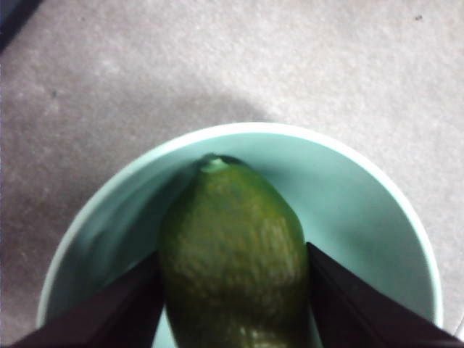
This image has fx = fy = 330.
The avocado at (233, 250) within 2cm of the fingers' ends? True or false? False
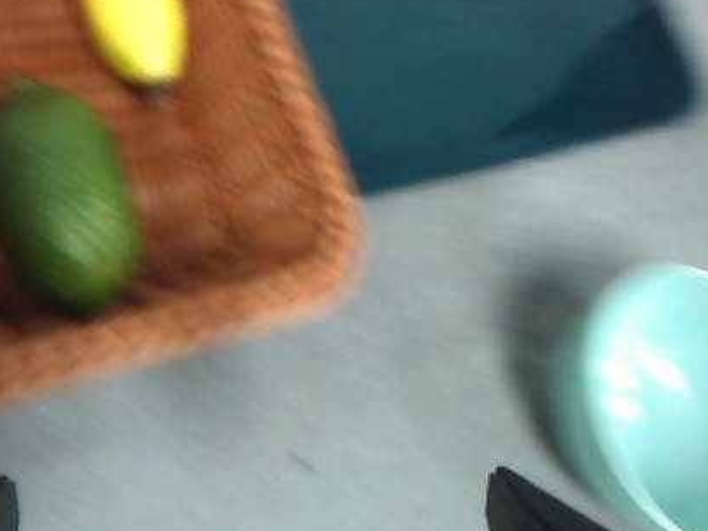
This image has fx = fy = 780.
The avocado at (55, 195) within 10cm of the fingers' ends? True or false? False
